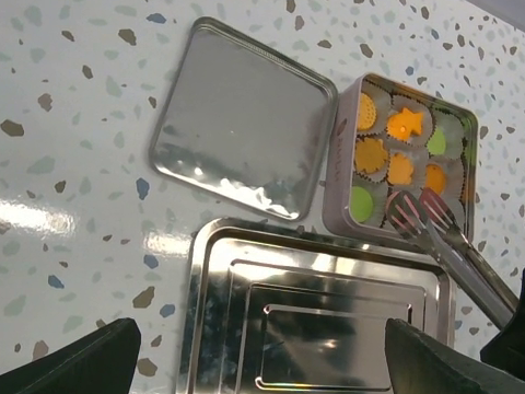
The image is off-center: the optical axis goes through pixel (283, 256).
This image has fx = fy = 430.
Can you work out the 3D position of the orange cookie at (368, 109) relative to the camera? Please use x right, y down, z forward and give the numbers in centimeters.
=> (10.3, -17.9, 52.1)
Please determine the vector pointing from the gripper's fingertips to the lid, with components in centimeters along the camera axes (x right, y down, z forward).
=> (-3.1, -18.0, 32.8)
